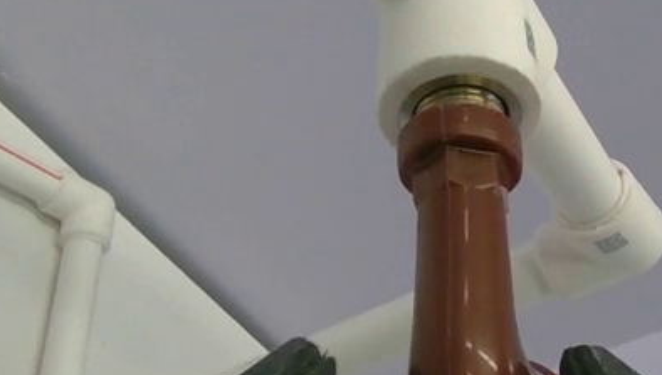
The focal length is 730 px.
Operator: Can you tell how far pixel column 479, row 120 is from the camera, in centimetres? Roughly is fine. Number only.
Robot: 15
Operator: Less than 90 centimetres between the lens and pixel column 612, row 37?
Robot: Yes
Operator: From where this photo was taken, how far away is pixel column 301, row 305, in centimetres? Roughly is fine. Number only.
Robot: 64
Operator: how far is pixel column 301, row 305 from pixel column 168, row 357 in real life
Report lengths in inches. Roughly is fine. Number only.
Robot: 5
